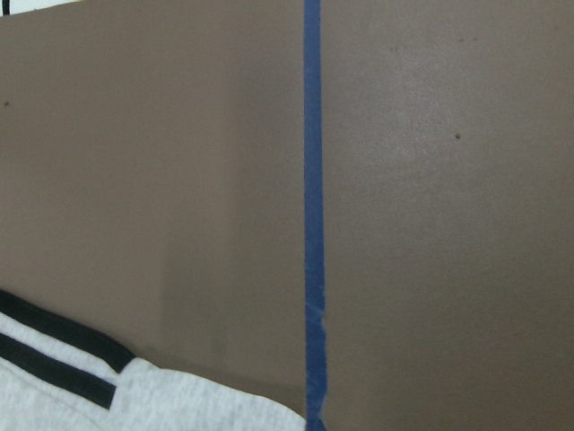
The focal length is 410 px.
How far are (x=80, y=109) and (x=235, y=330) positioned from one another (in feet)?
0.596

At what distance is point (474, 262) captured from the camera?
7.82 inches

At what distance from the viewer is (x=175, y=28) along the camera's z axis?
0.914 ft

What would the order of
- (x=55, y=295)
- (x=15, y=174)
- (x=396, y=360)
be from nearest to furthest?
(x=396, y=360)
(x=55, y=295)
(x=15, y=174)

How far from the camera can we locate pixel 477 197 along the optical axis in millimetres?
207

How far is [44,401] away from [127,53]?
0.219m

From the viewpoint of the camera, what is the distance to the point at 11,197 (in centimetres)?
26.7

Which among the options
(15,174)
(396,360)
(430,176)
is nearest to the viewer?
(396,360)

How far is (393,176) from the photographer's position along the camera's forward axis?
21.9 centimetres

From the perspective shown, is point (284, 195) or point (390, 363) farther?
point (284, 195)

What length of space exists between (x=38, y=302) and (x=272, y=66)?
19.7 centimetres

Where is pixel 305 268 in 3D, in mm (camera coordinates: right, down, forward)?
(9, 28, 215)

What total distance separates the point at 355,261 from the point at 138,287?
12.0 cm

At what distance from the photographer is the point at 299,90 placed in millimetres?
246

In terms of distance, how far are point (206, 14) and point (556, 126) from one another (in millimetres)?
220

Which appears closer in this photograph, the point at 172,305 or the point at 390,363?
the point at 390,363

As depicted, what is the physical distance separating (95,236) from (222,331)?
0.324 feet

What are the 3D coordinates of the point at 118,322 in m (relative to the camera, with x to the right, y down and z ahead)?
(-0.093, 0.060, 0.228)

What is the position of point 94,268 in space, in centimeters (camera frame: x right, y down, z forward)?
(-11.2, 3.2, 24.0)

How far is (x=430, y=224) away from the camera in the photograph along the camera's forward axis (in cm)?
20.8

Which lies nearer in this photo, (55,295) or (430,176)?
(430,176)

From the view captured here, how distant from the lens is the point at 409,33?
0.242 meters

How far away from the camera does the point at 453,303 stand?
19.6 centimetres
